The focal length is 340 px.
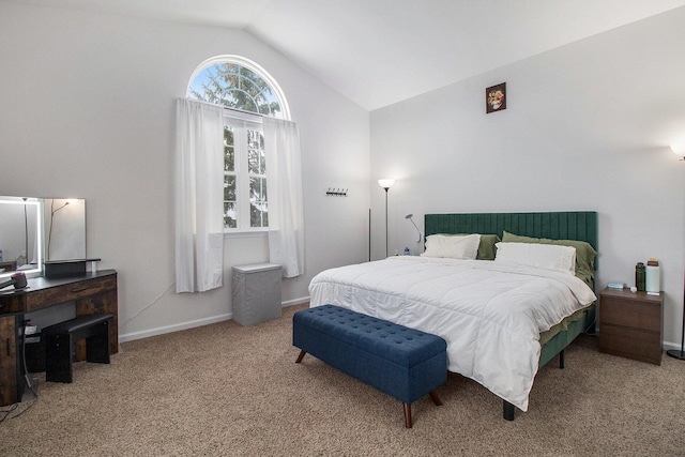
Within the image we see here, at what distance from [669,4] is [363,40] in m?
2.68

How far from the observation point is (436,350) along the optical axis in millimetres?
2051

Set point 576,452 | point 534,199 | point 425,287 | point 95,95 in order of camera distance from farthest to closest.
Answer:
point 534,199
point 95,95
point 425,287
point 576,452

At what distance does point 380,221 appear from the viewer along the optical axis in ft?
17.7

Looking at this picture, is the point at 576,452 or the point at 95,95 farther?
the point at 95,95

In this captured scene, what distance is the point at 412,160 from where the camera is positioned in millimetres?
4902

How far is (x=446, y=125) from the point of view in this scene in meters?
4.48

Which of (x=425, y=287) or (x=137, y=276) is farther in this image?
(x=137, y=276)

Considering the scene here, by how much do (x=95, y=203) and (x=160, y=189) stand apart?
0.56m

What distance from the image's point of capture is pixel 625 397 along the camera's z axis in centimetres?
221

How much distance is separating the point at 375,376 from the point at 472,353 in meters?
0.61

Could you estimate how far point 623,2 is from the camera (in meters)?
2.83

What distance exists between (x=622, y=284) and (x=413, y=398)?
8.28 feet

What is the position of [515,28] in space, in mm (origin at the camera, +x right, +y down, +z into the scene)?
(1672, -1936, 3281)

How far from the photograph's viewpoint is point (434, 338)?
2113mm

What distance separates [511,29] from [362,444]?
376 cm

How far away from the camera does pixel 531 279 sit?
269 centimetres

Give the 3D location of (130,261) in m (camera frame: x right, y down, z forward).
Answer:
(-2.07, 0.32, 3.30)

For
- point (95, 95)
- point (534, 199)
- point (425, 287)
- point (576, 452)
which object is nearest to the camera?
point (576, 452)

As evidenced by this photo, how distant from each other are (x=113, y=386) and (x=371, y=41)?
4.02 meters

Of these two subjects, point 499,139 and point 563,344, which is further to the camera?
point 499,139

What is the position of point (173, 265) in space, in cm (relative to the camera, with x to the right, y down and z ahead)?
(-177, 39, 355)

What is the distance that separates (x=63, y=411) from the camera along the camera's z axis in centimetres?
209
